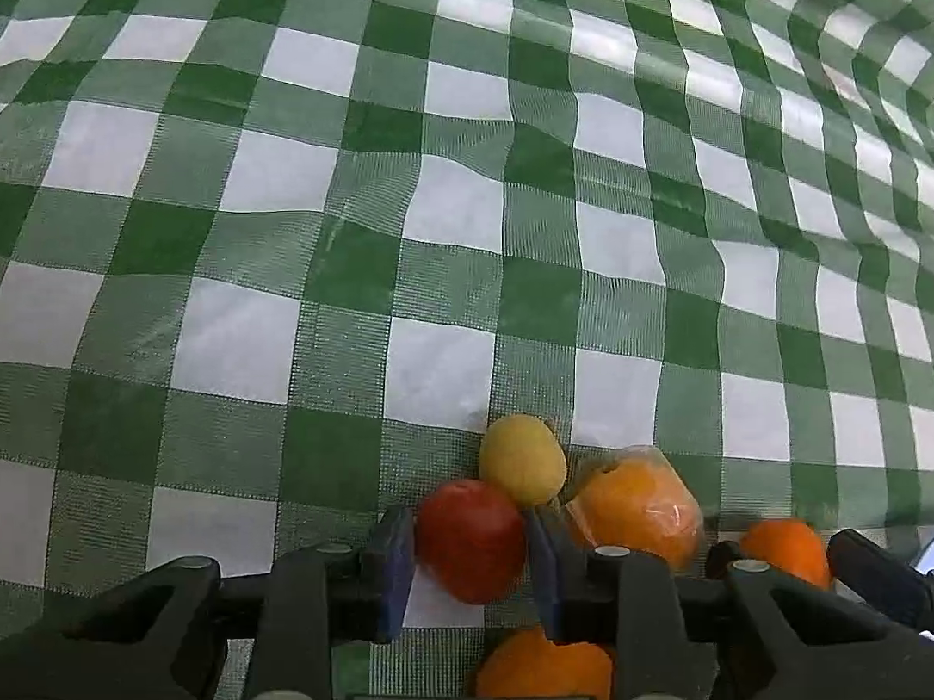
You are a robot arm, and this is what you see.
I need to know which is nearer the camera, the pale yellow fruit near 523,461 or the green-and-white checked cloth.
=> Checking the pale yellow fruit near 523,461 against the green-and-white checked cloth, the one with less depth is the pale yellow fruit.
I'm curious how wide the smooth round red fruit near 471,535 is. No need to be exact.
=> The smooth round red fruit near 471,535 is approximately 3 cm in width.
For the log: distance between the green-and-white checked cloth near 752,135 and the smooth round red fruit near 471,535? No need to be exact.
=> The 3D distance between the green-and-white checked cloth near 752,135 and the smooth round red fruit near 471,535 comes to 25 cm.
From where this photo was taken, how far away is the orange fruit near 786,543? No need to be exact.
=> The orange fruit near 786,543 is at a depth of 19 cm.
